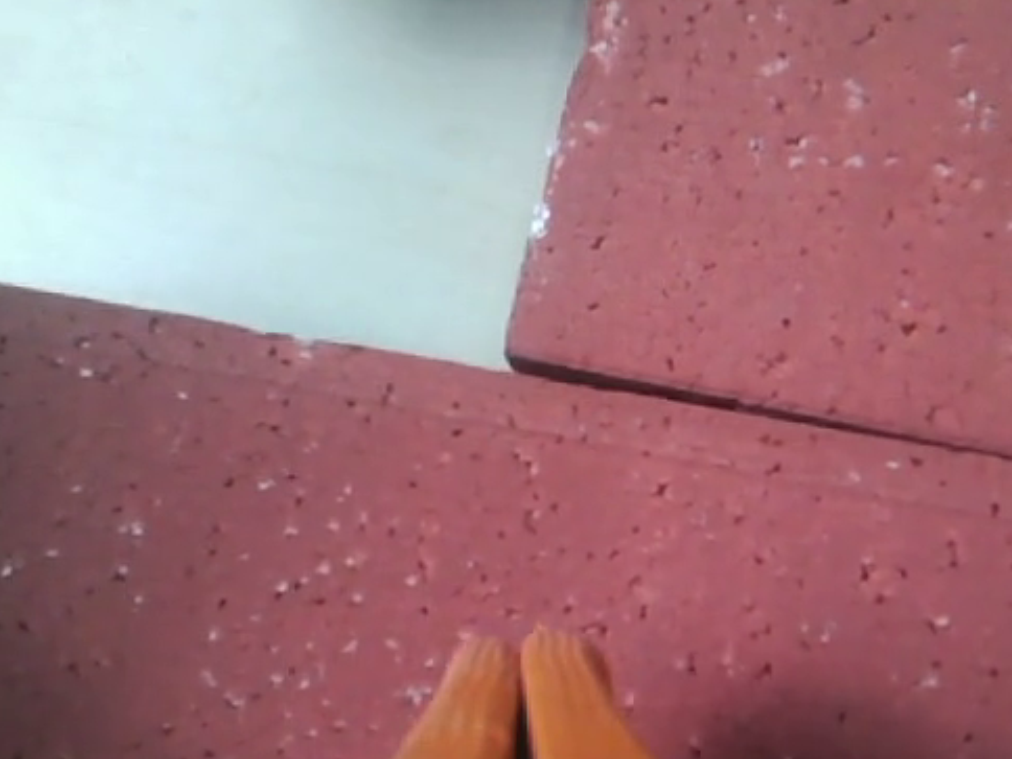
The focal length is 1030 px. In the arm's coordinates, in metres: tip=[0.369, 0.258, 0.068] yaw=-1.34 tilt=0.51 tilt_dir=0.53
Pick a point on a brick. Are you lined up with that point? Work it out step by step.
Brick: pixel (178, 578)
Going straight down, the gripper lands at: (559, 683)
Error right in the picture ≈ -0.060 m
Error up in the picture ≈ 0.015 m
Picture right, in the arm's axes = (cos(yaw), sin(yaw)) = (cos(-1.34), sin(-1.34)) = (0.229, -0.973)
Picture up, in the arm's axes = (-sin(yaw), cos(yaw)) = (0.973, 0.229)
Move = error right × picture right + error up × picture up = -0.060 × (0.229, -0.973) + 0.015 × (0.973, 0.229) = (0.001, 0.062) m
Goal = tip + move = (0.369, 0.258) + (0.001, 0.062) = (0.370, 0.320) m
Length of the move = √(0.001² + 0.062²) = 0.062 m
Lined up (within 0.02 m)? 0.062 ≥ 0.02, so no
